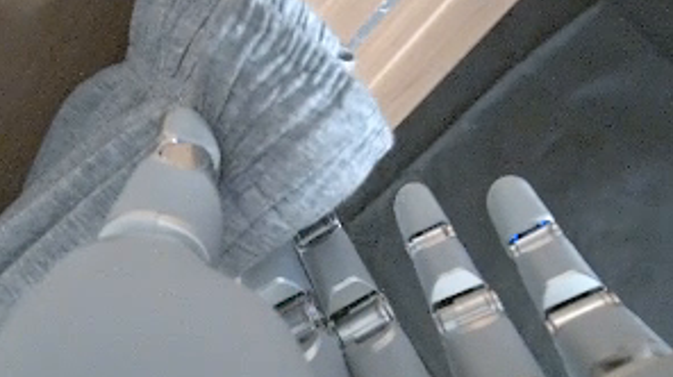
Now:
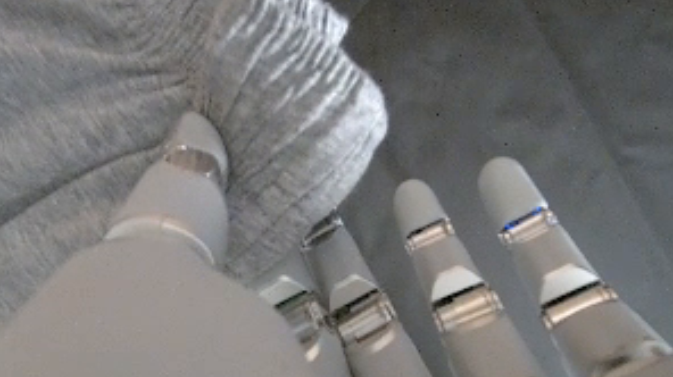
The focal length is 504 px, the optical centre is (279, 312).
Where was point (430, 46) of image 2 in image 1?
[626, 176]
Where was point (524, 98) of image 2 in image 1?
out of view
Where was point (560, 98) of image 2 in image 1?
out of view
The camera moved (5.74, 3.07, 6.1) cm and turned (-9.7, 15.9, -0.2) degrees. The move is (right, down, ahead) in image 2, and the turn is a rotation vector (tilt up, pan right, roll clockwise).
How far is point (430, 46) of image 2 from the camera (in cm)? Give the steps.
In image 1: (626, 176)
Lens distortion: small, but non-square pixels can throw off triangulation
Depth ≈ 56.4 cm
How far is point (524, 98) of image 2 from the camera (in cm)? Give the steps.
In image 1: out of view, so can't triangulate
Depth ≈ 56.2 cm
